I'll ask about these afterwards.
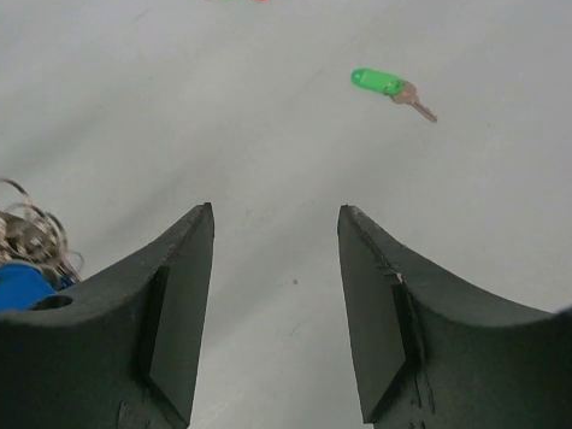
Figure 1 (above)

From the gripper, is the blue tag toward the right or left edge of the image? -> left
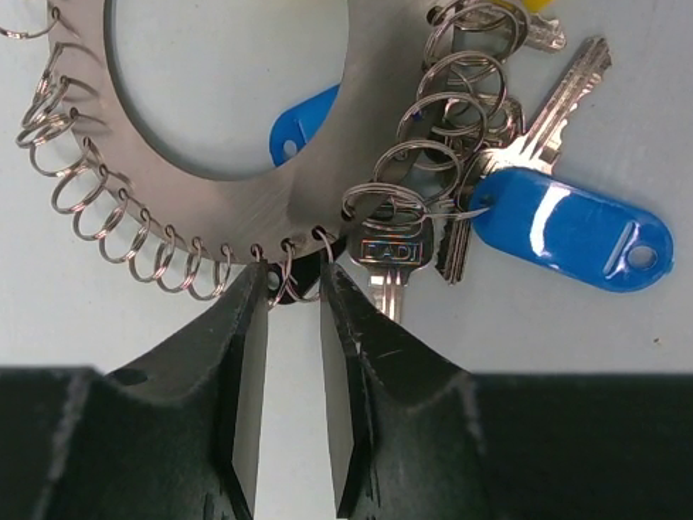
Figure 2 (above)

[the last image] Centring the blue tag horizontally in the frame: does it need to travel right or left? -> left
